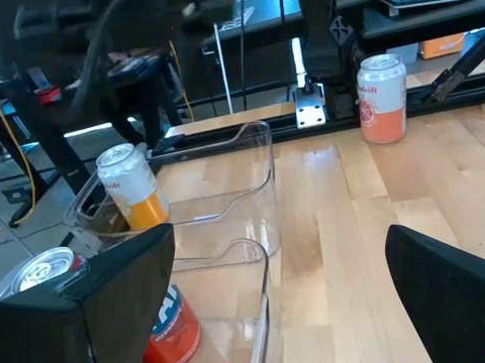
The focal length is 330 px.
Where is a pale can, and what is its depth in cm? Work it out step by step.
Pixel: (131, 186)
Edge pixels: (109, 195), (154, 178)
Apparent span = sqrt((154 - 109)^2 + (195 - 178)^2) = 48 px
Physical span ≈ 6.4 cm
Depth = focal length * physical span / apparent span = 330 * 6.4 / 48 = 44.0 cm
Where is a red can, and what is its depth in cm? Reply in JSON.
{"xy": [41, 268], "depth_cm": 28.6}
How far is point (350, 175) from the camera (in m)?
0.47
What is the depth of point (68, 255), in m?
0.29
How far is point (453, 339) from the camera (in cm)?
7.5
